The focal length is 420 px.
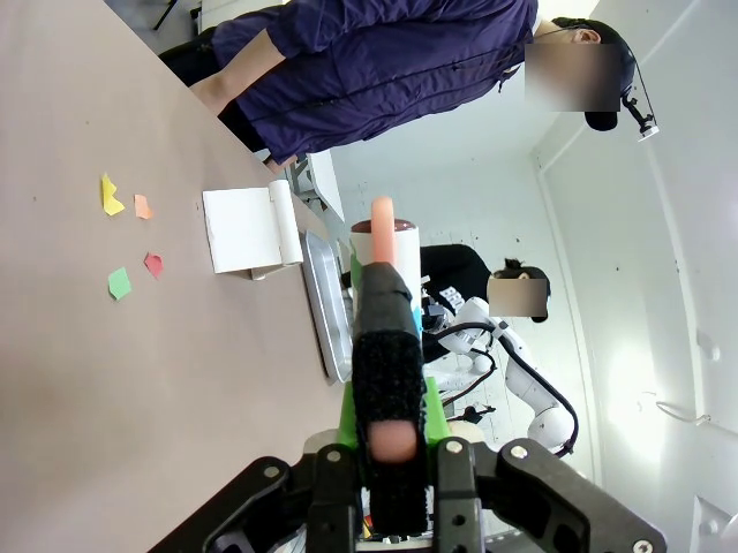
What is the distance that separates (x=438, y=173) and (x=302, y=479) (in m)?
4.42

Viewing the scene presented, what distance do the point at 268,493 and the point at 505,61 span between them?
93.1 centimetres

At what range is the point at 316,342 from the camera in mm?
888

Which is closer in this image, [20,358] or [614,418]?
[20,358]

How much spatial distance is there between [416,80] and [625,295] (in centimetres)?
270.9

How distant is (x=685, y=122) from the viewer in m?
1.62

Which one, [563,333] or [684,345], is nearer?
[684,345]

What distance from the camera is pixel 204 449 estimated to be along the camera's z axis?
13.77 inches

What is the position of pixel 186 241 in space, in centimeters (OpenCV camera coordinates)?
(-20.2, -6.0, 40.6)

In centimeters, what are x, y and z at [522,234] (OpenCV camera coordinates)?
(150.4, -66.3, 410.0)

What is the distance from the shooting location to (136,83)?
1.078 feet

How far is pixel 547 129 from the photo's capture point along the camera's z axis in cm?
344.9

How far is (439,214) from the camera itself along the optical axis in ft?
14.00

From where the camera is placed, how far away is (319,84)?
2.323 feet

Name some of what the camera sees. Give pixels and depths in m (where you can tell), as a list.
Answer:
- pink lint roller (383, 225)
- scraps (143, 207): 0.331 m

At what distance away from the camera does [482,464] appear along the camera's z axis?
102 mm

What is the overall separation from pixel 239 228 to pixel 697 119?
2.22m

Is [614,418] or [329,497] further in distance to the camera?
[614,418]
